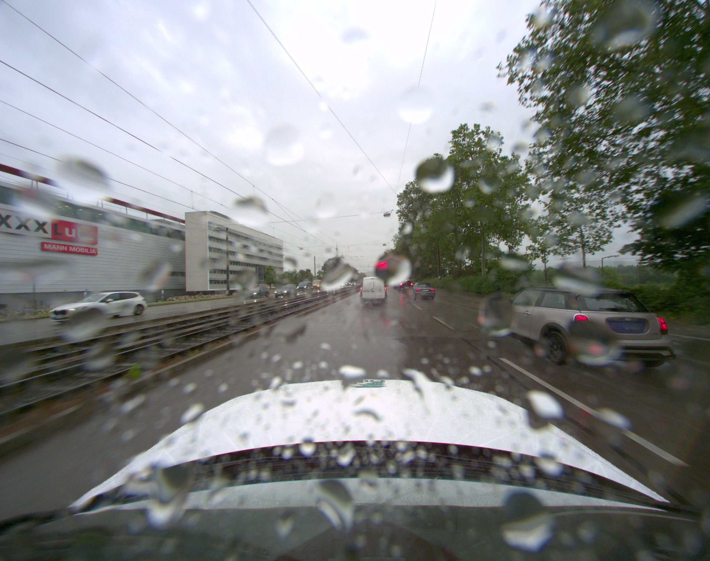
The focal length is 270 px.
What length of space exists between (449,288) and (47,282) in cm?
8235

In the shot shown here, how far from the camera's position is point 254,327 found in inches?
407

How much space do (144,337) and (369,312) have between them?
8738mm

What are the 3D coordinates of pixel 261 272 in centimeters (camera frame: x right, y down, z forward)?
(-2051, -128, 5515)

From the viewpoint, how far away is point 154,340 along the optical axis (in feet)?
27.9

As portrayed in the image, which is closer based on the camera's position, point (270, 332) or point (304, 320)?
point (270, 332)

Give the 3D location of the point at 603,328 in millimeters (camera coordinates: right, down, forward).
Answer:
(3783, 763, 4122)

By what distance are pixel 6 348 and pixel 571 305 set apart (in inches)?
579

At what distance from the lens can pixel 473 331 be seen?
8172 mm

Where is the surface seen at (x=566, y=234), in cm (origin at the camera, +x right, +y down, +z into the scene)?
(1172, -252, 1511)

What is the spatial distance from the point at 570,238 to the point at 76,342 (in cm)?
2181

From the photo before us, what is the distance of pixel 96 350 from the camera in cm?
755

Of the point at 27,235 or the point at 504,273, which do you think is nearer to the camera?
the point at 504,273

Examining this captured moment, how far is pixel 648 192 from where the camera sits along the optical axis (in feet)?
29.3

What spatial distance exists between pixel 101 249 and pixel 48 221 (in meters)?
11.9

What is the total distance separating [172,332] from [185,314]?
5252mm

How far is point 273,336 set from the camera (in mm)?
7461

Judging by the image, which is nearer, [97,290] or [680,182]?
[680,182]

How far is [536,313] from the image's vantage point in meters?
5.45

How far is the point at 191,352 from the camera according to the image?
6737mm

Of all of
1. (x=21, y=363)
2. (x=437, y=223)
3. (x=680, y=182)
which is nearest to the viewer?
(x=21, y=363)

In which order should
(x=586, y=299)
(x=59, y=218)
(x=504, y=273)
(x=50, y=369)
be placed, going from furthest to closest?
1. (x=59, y=218)
2. (x=504, y=273)
3. (x=50, y=369)
4. (x=586, y=299)

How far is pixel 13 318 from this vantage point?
1893 cm
